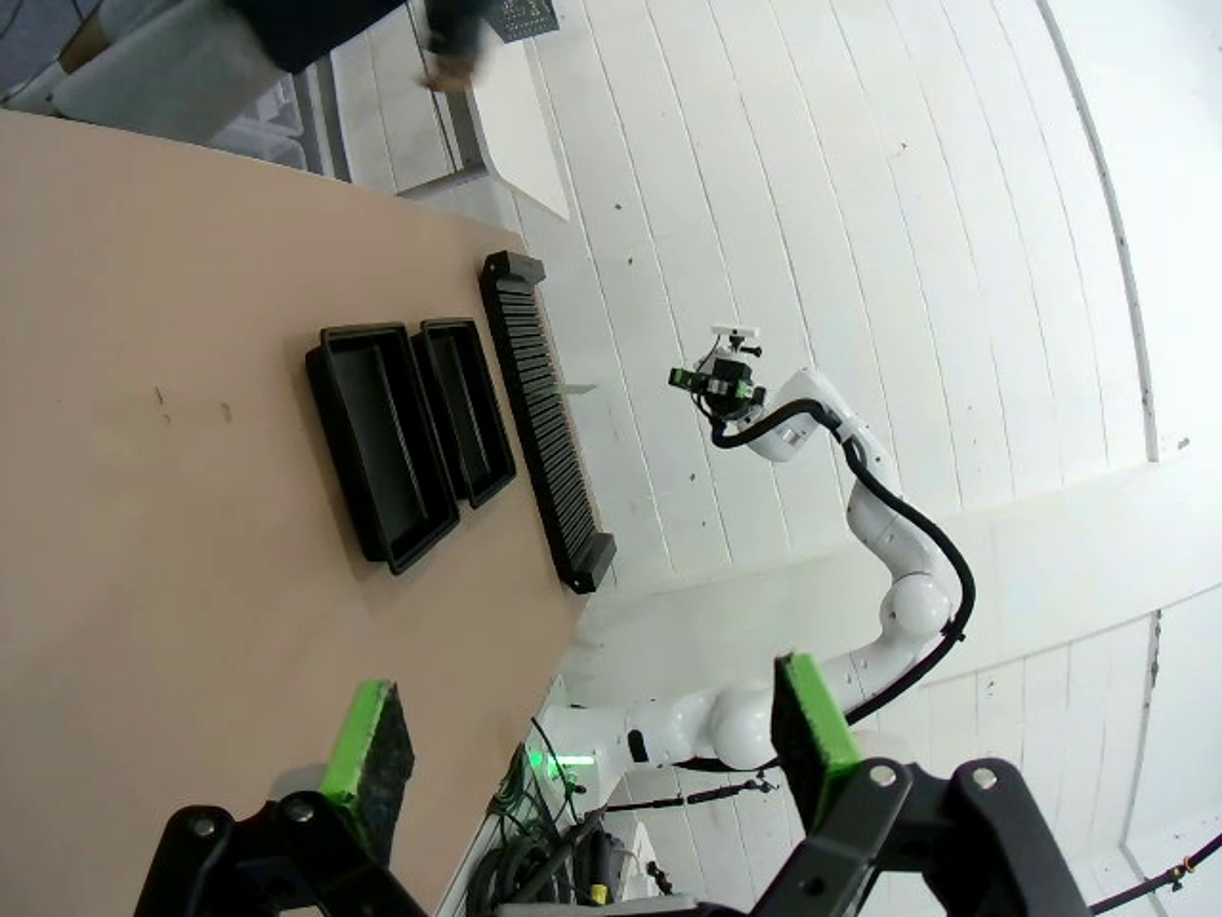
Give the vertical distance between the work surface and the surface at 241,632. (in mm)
0 mm
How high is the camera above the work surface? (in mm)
300 mm
